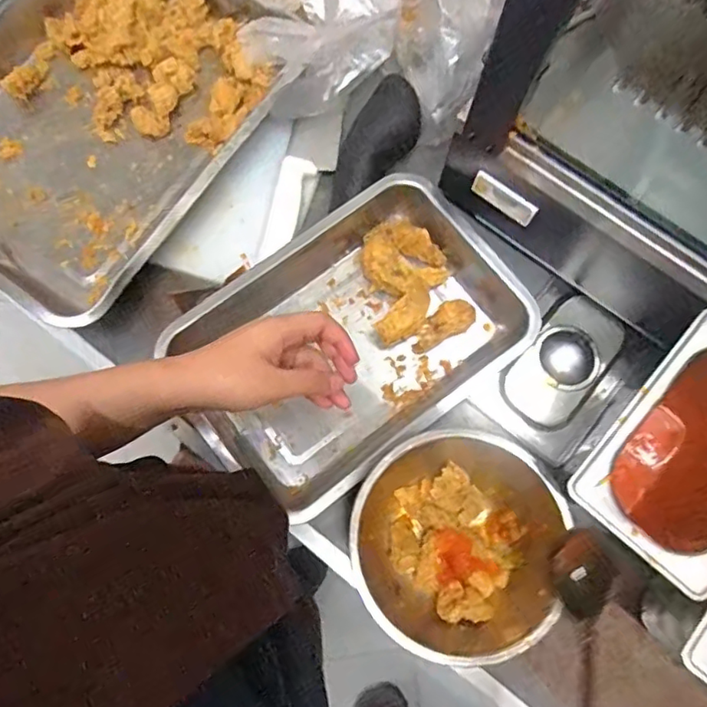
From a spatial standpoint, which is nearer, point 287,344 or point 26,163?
point 287,344

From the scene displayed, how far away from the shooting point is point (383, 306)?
561 mm

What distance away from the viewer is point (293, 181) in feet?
1.866

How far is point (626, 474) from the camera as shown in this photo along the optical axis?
0.502 m

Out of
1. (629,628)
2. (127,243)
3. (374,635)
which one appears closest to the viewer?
(629,628)

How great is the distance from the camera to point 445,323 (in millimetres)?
537

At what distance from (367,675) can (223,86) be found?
1132mm

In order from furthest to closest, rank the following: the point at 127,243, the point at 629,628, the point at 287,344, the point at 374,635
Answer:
1. the point at 374,635
2. the point at 127,243
3. the point at 629,628
4. the point at 287,344

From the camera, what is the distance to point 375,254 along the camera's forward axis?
0.545 metres

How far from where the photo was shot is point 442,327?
21.16 inches

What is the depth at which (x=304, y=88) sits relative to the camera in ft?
1.860

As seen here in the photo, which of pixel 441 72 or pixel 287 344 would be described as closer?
pixel 287 344

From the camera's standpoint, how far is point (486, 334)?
55.6 centimetres

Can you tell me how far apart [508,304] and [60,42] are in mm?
521

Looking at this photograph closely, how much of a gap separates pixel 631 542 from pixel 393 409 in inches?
8.86

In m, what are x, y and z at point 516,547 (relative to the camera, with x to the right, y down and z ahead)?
(0.141, 0.169, 0.492)

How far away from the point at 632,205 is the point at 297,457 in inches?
13.64

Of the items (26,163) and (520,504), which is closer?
(520,504)

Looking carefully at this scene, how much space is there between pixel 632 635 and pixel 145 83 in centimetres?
68.9

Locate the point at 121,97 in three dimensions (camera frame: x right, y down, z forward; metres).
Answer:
(-0.232, -0.255, 0.573)

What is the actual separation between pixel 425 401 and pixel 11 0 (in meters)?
0.569

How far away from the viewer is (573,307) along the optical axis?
0.555 meters

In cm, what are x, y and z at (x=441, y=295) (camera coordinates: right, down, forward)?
(8.7, -5.7, 57.7)
